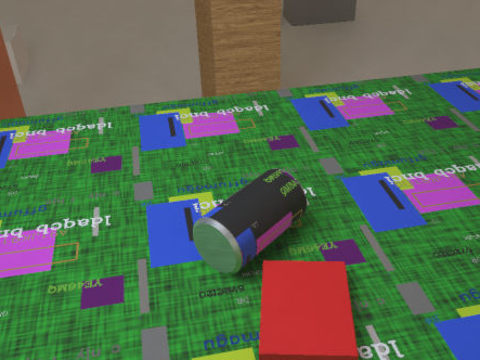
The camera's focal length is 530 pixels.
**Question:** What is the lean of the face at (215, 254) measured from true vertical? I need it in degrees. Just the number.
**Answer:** 0

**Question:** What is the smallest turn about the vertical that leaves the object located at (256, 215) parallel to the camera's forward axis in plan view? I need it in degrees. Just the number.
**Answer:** 41

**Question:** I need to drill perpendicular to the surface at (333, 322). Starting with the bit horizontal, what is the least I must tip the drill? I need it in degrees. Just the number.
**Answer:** 90

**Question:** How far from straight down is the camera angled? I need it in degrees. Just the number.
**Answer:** 57

